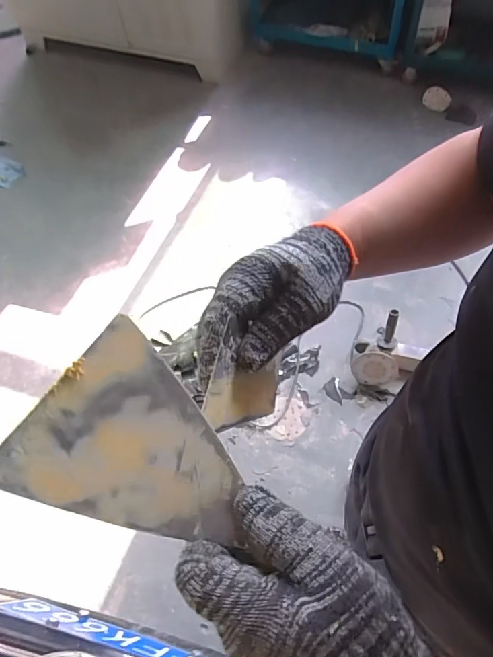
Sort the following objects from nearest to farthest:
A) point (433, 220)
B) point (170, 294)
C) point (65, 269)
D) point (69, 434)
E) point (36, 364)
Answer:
point (69, 434)
point (433, 220)
point (36, 364)
point (170, 294)
point (65, 269)

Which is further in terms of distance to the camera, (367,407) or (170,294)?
(170,294)

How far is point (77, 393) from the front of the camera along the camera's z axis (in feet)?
0.704

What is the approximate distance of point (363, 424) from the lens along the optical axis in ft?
4.411

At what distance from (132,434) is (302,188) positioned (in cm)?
182.6

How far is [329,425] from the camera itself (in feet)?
4.425

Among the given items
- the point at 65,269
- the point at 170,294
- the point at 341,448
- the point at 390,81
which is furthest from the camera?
the point at 390,81

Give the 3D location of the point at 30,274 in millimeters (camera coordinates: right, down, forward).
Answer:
(-818, -199, 1869)

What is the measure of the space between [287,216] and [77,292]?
2.770 feet

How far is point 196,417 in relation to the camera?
22.5 cm

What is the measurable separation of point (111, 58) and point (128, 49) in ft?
0.352

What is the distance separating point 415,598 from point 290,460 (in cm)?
102.0

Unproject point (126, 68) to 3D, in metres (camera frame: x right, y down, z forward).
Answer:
(-0.592, -1.316, 2.505)

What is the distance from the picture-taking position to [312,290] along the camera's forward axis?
0.981 ft

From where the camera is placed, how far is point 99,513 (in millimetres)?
213

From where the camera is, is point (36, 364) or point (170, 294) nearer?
point (36, 364)

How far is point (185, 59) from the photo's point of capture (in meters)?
2.370

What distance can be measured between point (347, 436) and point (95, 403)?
1.213 meters

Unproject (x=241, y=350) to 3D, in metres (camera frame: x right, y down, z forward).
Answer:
(-0.002, 0.016, 0.293)

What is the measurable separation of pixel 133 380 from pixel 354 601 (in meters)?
0.142

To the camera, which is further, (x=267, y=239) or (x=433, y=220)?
(x=267, y=239)

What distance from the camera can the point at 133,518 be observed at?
216mm

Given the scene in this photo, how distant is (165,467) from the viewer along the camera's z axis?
0.220 m
